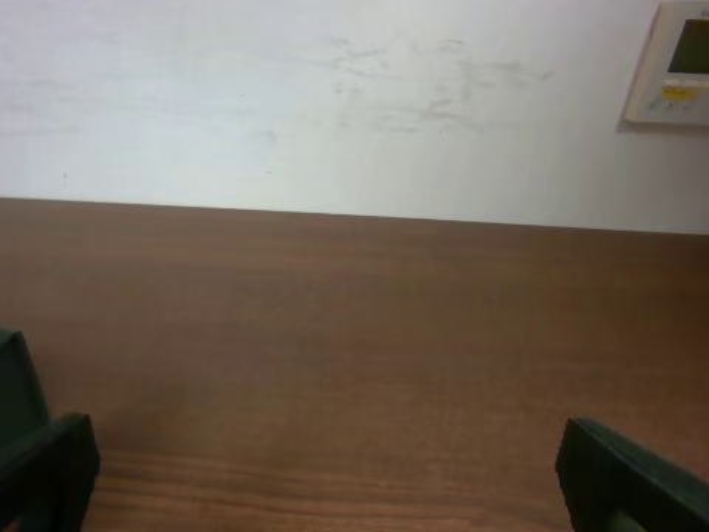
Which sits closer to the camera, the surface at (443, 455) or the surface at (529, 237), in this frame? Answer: The surface at (443, 455), by the look of it.
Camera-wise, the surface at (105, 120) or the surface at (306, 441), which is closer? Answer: the surface at (306, 441)
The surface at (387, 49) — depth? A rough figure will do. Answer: 531 millimetres, roughly.
